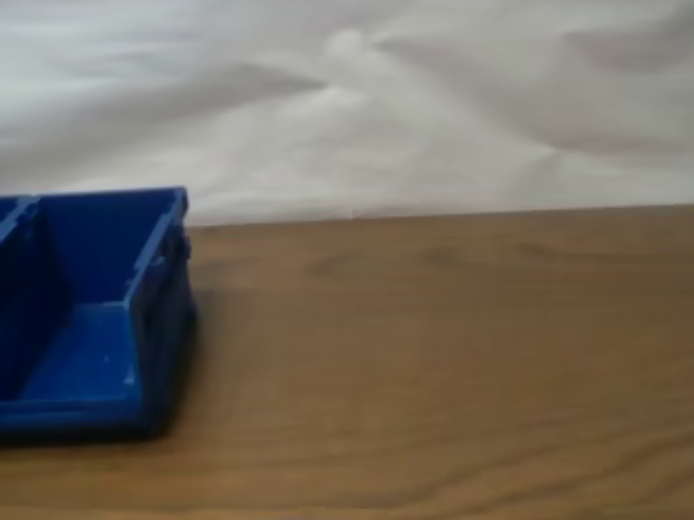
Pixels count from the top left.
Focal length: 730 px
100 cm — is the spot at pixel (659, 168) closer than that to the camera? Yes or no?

Yes.

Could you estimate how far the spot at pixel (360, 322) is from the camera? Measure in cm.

48.1

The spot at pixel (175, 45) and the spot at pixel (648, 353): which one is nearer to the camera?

spot at pixel (648, 353)

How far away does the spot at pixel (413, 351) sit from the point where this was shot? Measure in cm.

44.8

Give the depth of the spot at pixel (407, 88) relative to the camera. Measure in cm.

58.1

